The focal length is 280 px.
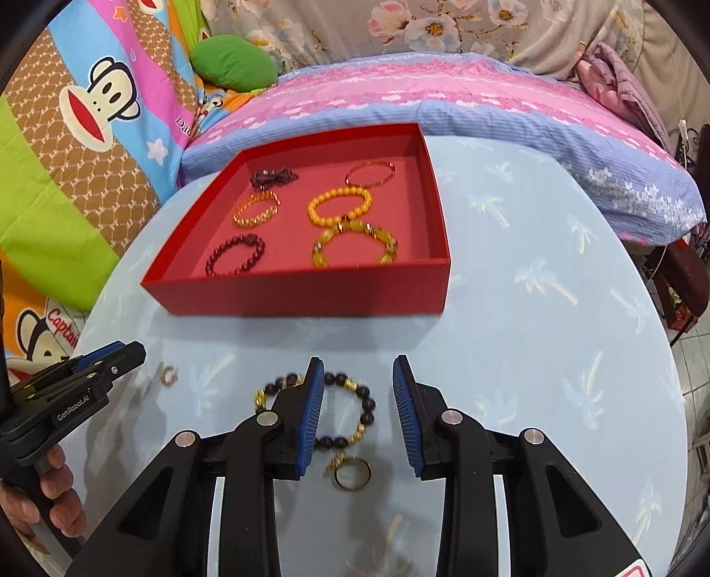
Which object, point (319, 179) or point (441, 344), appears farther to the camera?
point (319, 179)

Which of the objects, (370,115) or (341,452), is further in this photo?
(370,115)

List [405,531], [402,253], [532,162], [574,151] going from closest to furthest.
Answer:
[405,531] → [402,253] → [532,162] → [574,151]

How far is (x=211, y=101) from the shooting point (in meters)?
0.60

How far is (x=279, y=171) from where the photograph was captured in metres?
0.32

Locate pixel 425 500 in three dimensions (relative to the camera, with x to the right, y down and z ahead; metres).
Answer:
(0.037, 0.110, 0.110)

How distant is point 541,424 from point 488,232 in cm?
16.0

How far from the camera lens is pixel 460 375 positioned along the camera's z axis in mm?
150

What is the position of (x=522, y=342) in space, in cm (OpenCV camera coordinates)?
(10.8, 3.4, 15.3)

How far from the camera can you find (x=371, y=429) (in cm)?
14.1

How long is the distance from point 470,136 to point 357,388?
413 mm

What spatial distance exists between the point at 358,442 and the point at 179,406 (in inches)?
5.47

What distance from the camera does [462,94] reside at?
420 millimetres

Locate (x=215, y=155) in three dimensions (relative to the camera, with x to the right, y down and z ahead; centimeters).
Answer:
(-27.7, -26.6, 45.4)

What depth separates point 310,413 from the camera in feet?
0.28

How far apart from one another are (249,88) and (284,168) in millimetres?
710

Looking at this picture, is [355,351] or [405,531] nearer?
[405,531]

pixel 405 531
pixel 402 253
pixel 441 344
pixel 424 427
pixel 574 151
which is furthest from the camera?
pixel 574 151

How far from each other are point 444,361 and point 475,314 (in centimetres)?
4.0

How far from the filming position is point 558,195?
0.777 ft

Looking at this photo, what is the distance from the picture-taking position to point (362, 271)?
0.15 metres

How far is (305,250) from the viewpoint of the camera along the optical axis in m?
0.24
